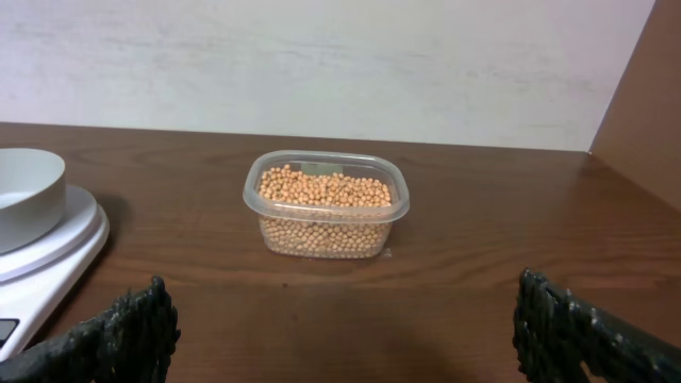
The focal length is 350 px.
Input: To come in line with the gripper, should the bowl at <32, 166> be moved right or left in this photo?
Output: Right.
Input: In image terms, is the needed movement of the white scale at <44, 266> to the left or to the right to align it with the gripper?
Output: Right.
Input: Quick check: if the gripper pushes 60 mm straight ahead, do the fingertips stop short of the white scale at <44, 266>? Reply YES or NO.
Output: YES.
